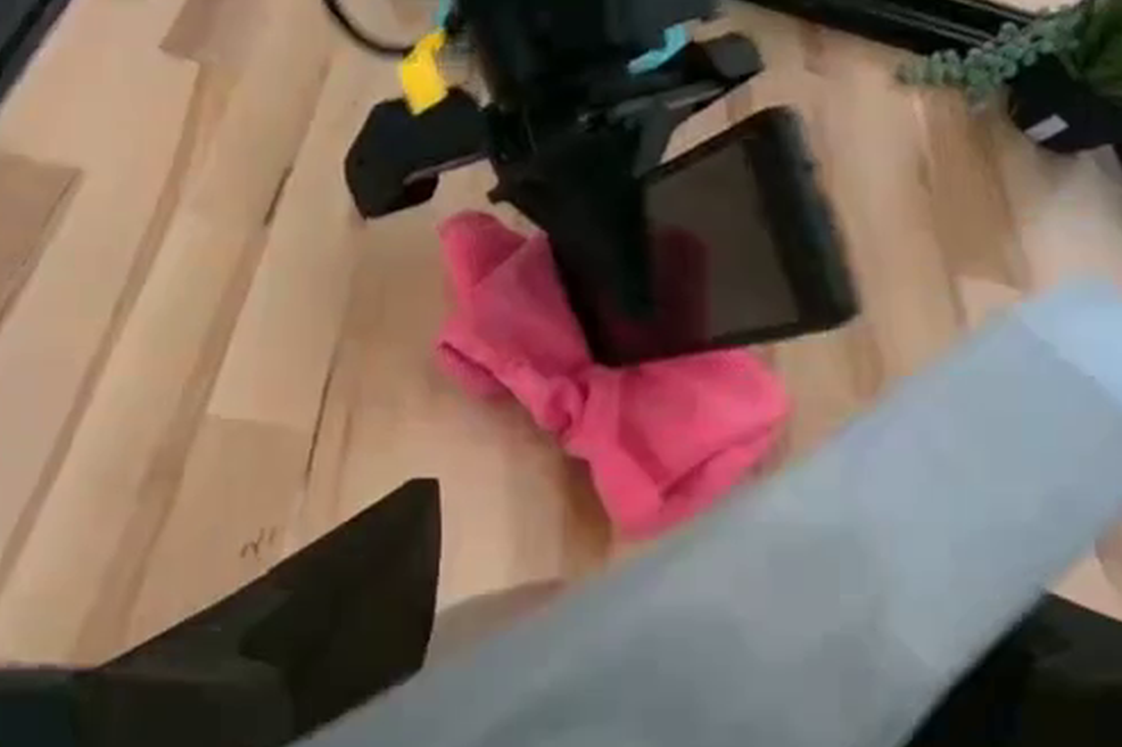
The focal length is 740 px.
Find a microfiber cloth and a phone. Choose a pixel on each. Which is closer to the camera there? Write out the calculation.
Microfiber cloth: at (667, 422), depth ~ 33.5 cm
Phone: at (747, 283), depth ~ 25.8 cm
Compare the depths: 25.8 < 33.5
Closer: phone
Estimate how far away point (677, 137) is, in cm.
47.2
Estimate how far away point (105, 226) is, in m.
0.34
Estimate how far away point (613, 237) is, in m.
0.30
